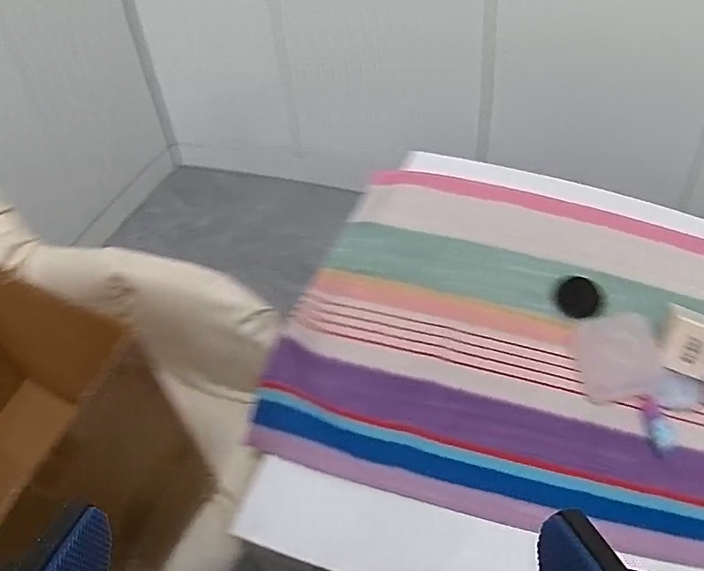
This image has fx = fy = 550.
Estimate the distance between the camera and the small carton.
Approx. 43.7 cm.
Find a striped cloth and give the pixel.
(495, 419)
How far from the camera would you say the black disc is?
Approx. 53.4 cm.
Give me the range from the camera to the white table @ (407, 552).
Approx. 37.8 cm.
